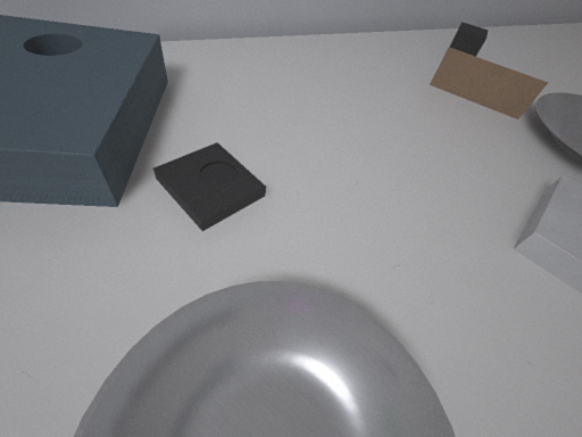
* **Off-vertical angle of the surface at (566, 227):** 90 deg
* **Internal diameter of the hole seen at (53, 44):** 1.8 in
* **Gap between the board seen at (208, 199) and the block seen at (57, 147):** 0.8 in
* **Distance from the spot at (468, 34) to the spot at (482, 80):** 5.5 in
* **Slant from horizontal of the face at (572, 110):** 28 deg
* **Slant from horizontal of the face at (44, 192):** 90 deg
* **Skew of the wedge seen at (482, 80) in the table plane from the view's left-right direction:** 31 deg
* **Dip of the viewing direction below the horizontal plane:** 50 deg
